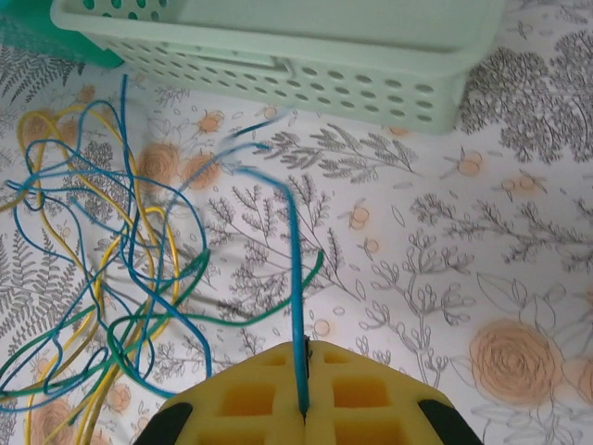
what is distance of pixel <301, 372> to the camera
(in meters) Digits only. 0.072
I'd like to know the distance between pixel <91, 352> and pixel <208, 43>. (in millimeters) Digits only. 218
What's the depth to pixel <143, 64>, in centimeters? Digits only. 25.8
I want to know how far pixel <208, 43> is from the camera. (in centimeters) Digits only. 17.9
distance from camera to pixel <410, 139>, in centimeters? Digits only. 21.9
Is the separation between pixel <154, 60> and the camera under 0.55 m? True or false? true
